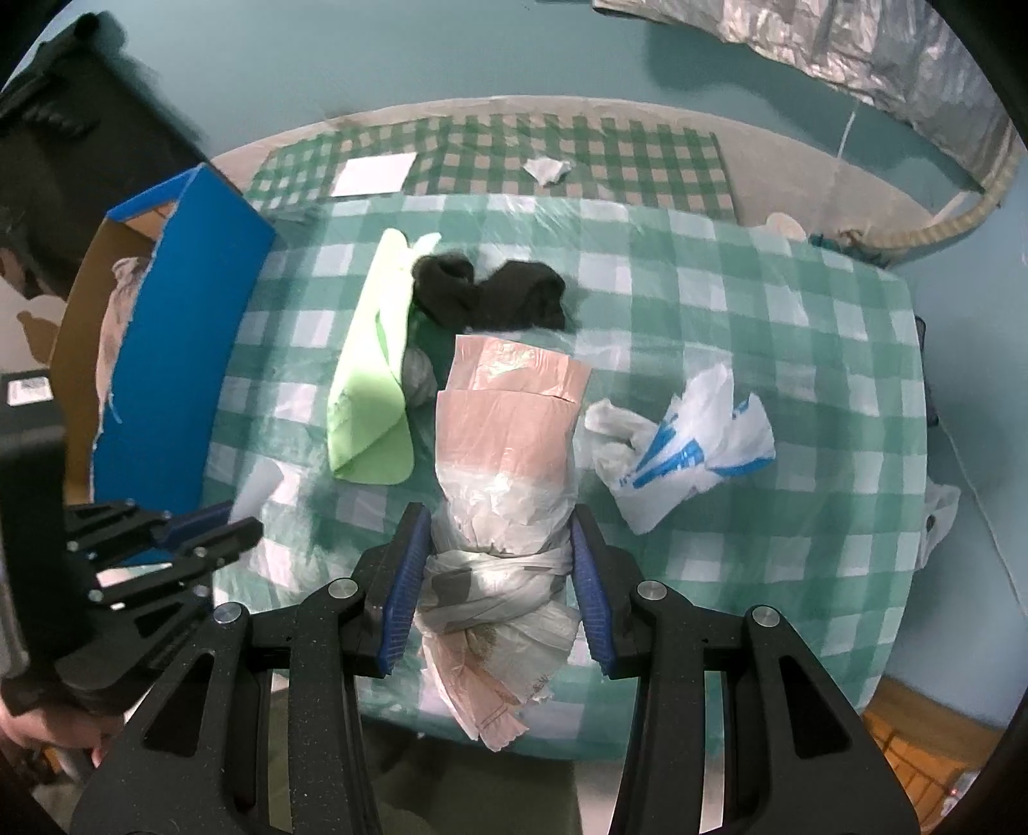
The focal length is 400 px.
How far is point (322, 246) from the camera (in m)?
0.285
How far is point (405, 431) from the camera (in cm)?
22.7
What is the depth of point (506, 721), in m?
0.087
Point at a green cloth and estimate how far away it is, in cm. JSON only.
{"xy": [369, 436], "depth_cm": 22.7}
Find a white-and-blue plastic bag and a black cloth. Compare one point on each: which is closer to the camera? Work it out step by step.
White-and-blue plastic bag: at (708, 439), depth ≈ 17.1 cm
Black cloth: at (519, 297), depth ≈ 21.3 cm
Comparison: 17.1 < 21.3
Closer to the camera: white-and-blue plastic bag
